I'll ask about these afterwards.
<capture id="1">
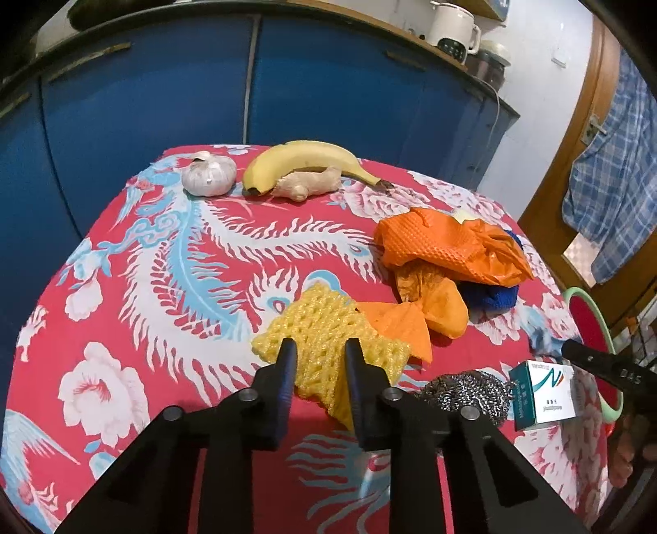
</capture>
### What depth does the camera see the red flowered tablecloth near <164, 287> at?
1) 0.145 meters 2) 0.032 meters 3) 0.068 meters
1

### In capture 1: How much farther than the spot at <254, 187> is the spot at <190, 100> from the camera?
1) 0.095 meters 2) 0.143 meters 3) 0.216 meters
1

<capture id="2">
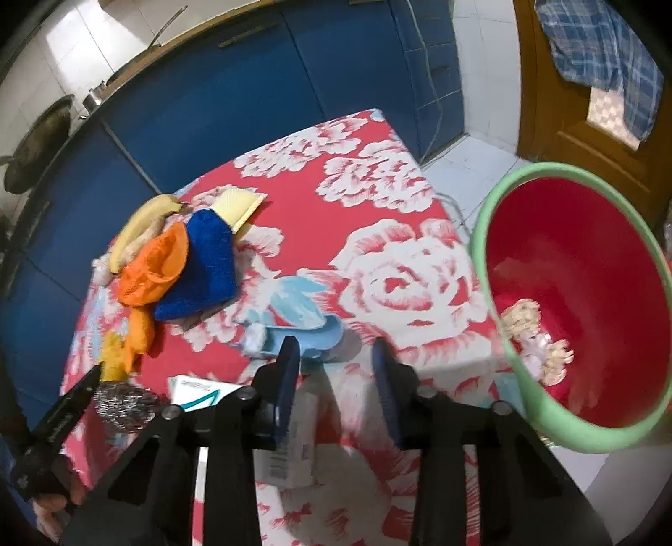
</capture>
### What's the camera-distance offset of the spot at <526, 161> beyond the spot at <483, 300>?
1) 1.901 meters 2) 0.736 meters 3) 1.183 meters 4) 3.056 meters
2

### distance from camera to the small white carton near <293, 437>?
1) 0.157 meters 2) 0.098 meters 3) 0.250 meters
2

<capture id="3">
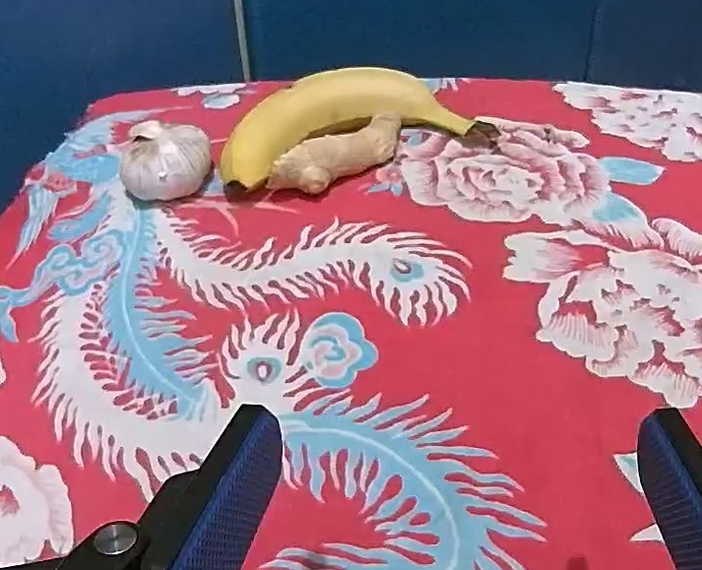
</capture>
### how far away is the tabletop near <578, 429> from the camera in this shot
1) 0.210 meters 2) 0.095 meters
1

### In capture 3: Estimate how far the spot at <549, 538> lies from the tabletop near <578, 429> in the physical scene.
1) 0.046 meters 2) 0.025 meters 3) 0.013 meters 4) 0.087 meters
1

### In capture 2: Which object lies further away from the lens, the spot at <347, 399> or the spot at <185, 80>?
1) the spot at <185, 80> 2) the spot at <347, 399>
1

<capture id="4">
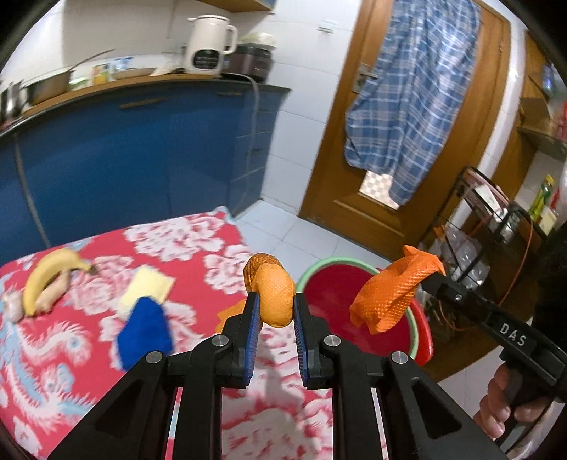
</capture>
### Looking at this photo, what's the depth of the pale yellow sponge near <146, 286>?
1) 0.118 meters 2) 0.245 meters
2

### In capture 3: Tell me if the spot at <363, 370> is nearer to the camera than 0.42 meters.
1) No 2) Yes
2

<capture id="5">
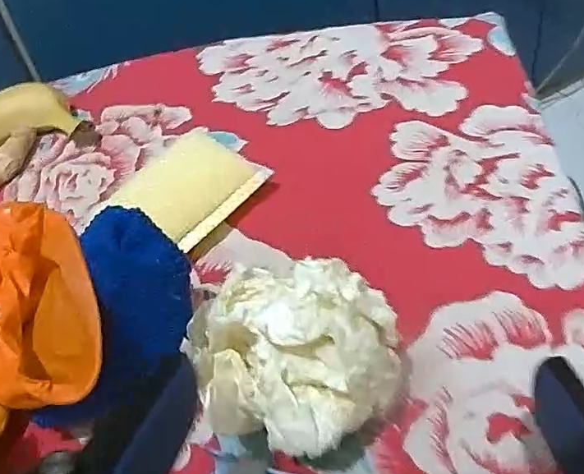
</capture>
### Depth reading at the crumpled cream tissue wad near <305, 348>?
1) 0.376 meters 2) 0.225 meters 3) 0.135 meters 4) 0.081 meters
3

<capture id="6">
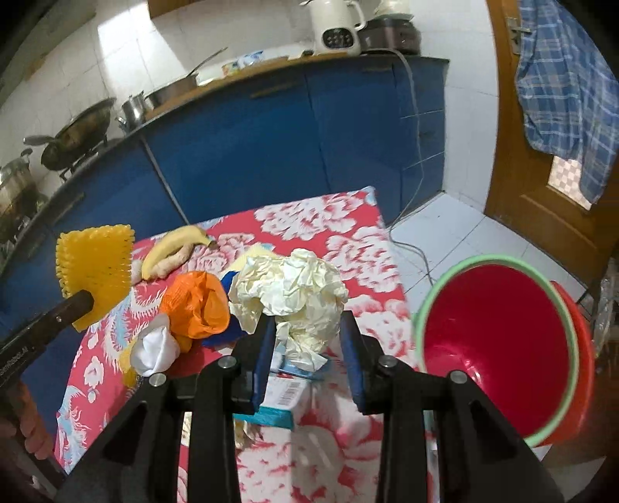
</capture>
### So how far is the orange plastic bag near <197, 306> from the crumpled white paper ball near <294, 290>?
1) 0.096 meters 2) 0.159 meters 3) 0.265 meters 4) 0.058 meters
2

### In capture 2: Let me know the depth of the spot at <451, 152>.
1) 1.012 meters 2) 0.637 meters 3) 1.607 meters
1

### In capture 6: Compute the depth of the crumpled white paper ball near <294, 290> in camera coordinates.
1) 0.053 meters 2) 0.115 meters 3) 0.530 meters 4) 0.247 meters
2

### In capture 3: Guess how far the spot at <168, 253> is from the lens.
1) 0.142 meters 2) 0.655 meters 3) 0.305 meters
3

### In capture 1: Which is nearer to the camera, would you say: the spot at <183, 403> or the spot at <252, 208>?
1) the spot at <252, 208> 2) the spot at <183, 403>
2

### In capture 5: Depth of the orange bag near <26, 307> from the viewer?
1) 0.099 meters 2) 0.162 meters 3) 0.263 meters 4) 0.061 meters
2

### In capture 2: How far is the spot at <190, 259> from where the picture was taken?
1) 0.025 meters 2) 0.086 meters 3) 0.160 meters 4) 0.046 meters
3

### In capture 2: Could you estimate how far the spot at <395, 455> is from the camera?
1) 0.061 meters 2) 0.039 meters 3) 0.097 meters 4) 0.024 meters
3

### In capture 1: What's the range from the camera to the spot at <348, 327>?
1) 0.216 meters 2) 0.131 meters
2

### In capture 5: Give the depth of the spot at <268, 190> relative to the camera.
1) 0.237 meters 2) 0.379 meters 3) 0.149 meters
1

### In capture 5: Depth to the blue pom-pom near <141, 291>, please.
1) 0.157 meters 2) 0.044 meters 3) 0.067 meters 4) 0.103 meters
1

